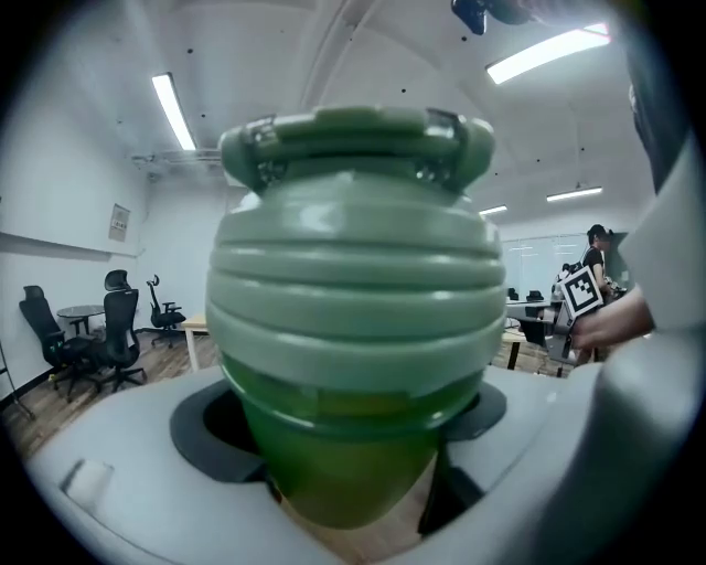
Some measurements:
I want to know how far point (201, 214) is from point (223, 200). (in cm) 52
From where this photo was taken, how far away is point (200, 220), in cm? 245
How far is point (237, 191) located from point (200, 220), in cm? 93
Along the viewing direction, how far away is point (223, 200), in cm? 262
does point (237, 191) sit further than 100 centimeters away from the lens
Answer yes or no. Yes
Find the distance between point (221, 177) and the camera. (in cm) 255
